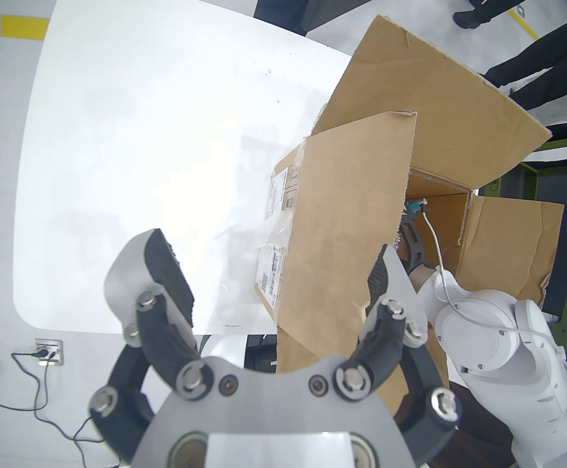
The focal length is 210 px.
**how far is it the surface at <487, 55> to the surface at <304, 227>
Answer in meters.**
2.610 meters

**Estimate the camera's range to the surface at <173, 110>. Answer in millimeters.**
349 millimeters

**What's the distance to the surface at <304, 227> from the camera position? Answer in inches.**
8.8 inches

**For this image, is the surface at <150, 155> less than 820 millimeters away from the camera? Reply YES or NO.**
YES

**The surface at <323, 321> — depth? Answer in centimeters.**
18.7 centimeters

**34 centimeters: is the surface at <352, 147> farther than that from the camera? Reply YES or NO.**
NO

